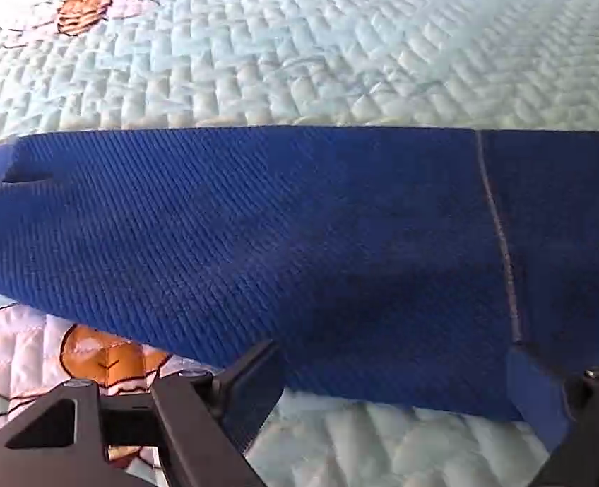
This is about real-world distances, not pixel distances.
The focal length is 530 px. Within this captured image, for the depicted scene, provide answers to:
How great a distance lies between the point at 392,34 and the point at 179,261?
23.5cm

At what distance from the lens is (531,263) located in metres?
0.191

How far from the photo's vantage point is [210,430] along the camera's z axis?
0.086 metres

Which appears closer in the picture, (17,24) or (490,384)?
(490,384)

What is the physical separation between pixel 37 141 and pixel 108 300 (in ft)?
0.443

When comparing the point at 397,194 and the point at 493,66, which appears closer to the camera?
the point at 397,194

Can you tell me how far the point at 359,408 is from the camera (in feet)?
0.539

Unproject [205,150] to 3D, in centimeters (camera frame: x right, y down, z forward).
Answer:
(-4.8, -4.6, 26.0)

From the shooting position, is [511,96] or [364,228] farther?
[511,96]

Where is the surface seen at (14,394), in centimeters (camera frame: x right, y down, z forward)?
(-11.2, 5.7, 17.5)

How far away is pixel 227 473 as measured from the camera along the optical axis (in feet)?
0.239

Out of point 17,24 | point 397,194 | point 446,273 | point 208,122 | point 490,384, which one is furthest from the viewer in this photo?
point 17,24

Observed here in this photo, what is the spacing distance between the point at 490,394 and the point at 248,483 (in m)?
0.112

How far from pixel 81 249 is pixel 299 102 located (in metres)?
0.144

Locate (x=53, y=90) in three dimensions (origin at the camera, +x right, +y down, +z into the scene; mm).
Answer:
(-174, -102, 326)

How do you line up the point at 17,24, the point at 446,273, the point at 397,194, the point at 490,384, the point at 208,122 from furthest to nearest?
the point at 17,24 → the point at 208,122 → the point at 397,194 → the point at 446,273 → the point at 490,384

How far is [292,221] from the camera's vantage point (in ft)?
0.721

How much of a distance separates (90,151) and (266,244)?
12.6cm

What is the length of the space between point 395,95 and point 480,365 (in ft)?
0.584

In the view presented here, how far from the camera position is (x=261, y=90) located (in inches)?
11.92

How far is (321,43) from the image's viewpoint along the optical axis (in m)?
0.344

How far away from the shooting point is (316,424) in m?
0.162

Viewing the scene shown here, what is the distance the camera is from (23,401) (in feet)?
0.567
